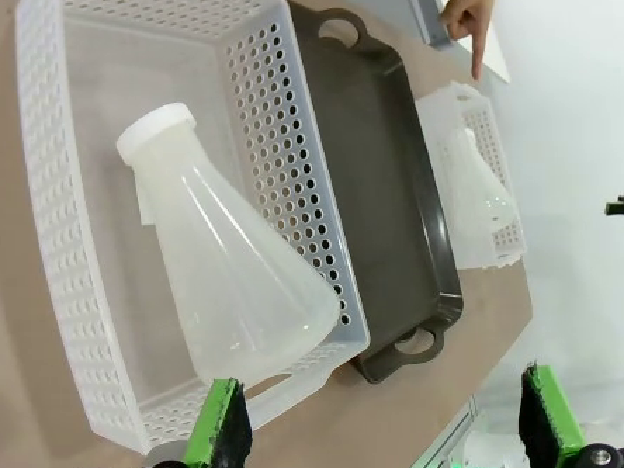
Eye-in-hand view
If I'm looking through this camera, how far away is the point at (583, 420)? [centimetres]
About 161.0 centimetres from the camera.
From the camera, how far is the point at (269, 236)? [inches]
12.1 inches, roughly.
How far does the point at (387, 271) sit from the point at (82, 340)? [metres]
Around 0.391 metres.
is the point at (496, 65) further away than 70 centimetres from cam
yes
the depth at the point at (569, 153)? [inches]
I'd say 62.0 inches.
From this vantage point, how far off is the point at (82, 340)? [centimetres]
Maybe 24.2 centimetres.
